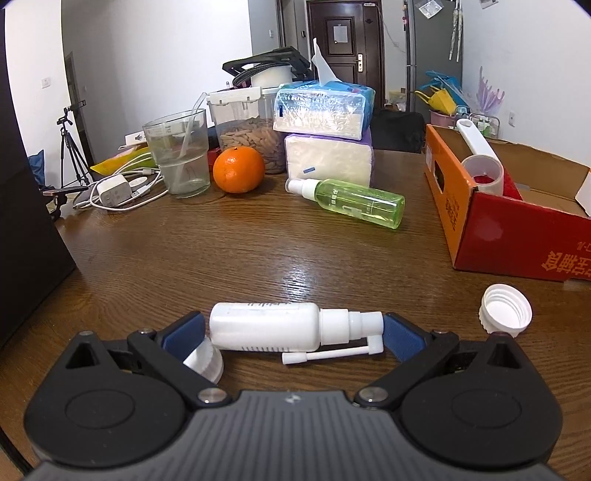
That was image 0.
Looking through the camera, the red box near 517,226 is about 0.15 m away.
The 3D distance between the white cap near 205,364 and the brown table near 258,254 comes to 0.12 m.
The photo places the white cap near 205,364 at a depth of 0.13 m.
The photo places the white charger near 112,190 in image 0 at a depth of 0.34 m.
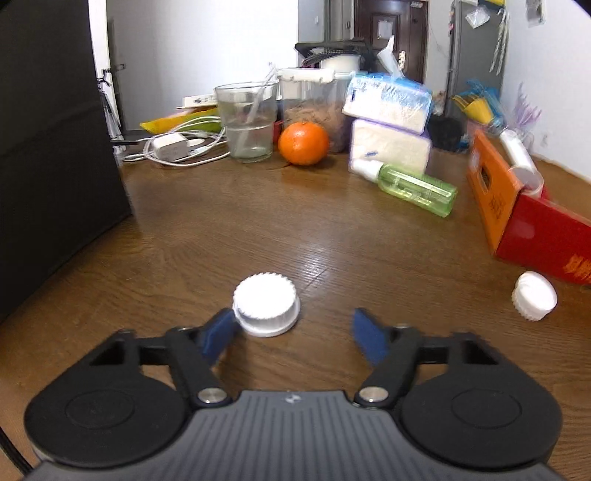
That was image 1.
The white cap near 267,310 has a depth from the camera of 0.15 m.
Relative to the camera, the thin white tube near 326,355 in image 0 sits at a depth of 0.14 m.
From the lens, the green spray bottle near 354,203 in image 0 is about 0.25 m away.
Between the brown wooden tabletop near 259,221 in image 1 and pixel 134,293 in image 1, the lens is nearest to pixel 134,293 in image 1.
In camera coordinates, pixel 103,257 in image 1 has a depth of 0.21 m.
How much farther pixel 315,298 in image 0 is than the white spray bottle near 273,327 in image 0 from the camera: 0.06 m.
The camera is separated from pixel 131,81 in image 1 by 2.87 m.
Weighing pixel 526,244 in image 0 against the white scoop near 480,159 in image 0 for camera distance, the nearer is pixel 526,244 in image 0.
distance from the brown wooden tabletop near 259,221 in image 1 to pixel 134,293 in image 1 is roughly 0.13 m
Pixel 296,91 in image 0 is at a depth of 0.26 m.
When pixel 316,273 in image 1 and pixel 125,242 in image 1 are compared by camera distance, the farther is pixel 125,242 in image 1.
